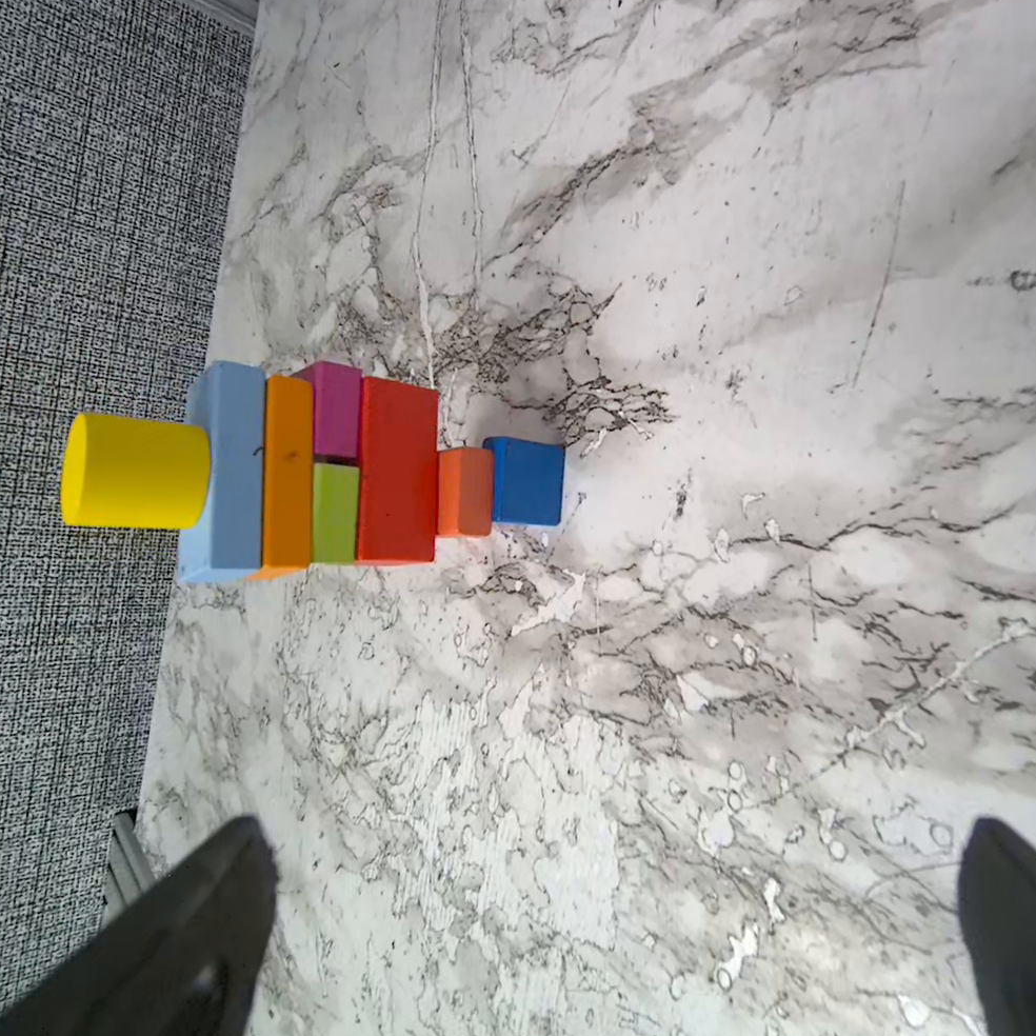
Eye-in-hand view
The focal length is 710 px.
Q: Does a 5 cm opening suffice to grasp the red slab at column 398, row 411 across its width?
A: Yep
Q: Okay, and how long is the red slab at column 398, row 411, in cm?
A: 6.0
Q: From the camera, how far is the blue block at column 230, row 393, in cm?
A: 21.7
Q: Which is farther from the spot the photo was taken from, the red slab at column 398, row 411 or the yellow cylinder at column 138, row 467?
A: red slab
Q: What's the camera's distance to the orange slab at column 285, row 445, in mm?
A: 224
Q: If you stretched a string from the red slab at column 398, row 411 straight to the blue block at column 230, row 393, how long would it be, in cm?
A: 5.3
